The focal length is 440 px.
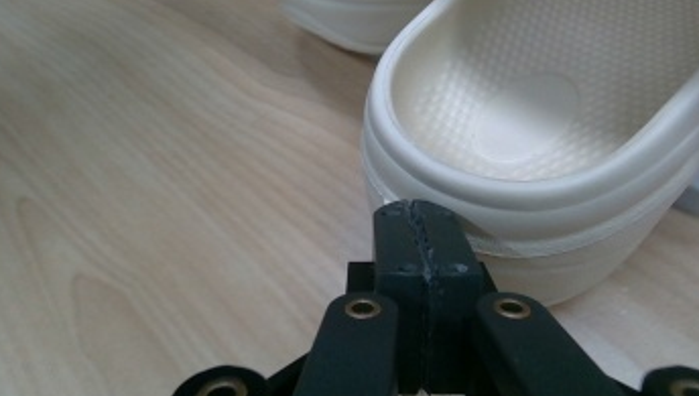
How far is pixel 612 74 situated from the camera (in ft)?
0.480

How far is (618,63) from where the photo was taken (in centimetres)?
14.7

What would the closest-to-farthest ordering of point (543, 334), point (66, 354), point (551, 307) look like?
point (543, 334), point (551, 307), point (66, 354)

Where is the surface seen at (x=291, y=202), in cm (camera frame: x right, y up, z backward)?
(-2.3, -0.2, -18.4)

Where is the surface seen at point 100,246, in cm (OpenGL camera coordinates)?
(-10.4, -2.1, -19.0)

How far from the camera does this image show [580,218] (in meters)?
0.094

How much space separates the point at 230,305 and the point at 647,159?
0.456ft

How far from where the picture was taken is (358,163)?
18.8 centimetres

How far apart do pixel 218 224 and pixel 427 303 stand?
0.422 feet

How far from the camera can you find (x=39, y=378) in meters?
0.164

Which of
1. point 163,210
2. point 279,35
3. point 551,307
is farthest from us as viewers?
point 279,35

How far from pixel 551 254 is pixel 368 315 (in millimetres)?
51

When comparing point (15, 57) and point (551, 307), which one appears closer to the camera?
point (551, 307)

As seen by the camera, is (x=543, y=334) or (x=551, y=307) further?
(x=551, y=307)

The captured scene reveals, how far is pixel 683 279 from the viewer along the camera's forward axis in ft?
0.452

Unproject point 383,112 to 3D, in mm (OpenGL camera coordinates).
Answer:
(9, 21, -112)

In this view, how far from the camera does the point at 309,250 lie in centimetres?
17.0

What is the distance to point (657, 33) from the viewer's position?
0.472 ft

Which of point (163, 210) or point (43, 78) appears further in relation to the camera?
point (43, 78)

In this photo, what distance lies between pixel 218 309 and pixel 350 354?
11.7 cm

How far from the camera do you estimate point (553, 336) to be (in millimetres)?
63

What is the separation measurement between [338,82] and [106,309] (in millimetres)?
139

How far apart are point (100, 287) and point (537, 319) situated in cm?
17.2
